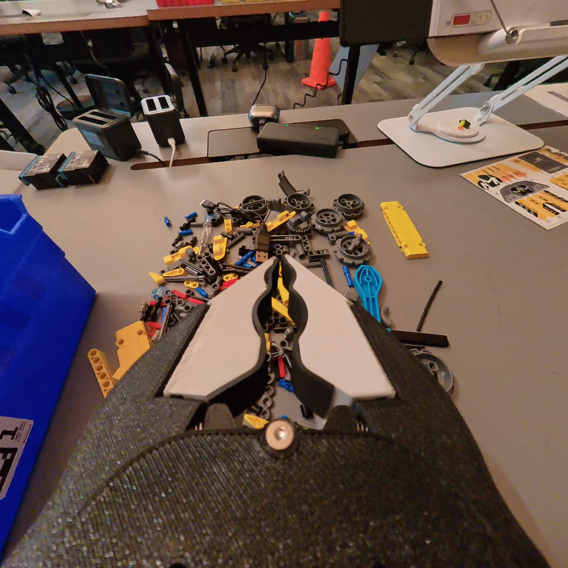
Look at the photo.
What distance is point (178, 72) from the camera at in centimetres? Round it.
290 centimeters
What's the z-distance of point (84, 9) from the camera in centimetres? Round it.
118 centimeters
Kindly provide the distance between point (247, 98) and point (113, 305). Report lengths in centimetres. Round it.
295 centimeters
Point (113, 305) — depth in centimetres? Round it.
23 centimeters
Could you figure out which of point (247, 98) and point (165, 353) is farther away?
Point (247, 98)
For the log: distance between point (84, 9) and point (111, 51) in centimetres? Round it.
27 centimeters
